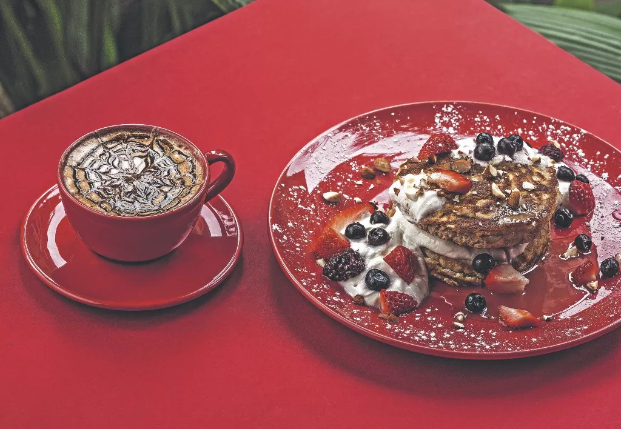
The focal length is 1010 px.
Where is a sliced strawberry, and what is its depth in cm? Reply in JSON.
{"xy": [350, 216], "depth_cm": 71.9}
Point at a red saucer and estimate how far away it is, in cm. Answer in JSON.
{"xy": [129, 278], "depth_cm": 66.7}
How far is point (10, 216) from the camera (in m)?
0.714
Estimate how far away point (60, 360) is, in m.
0.636
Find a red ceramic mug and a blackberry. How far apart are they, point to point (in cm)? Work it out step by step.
Red ceramic mug: at (147, 226), depth ≈ 62.7 cm
Blackberry: at (344, 266), depth ≈ 67.9 cm
Gap in the image plane ≈ 12.7 cm
Depth gap = 67.9 − 62.7 = 5.2 cm
Straight-line distance = √(gap in the image plane² + depth gap²) = √(12.7² + 5.2²) = 13.7 cm
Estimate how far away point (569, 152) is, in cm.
79.9
